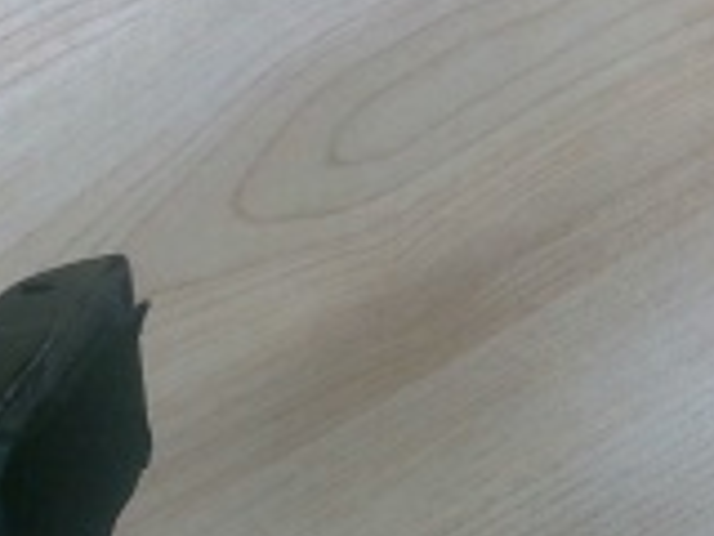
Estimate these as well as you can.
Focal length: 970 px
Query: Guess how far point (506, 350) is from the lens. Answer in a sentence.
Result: Looking through the camera, point (506, 350) is about 19.1 cm away.
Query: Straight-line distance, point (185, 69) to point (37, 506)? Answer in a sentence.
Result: The actual distance between point (185, 69) and point (37, 506) is close to 13.5 cm.
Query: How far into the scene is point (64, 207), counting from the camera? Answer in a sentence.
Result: The distance from the camera to point (64, 207) is 19.9 cm.
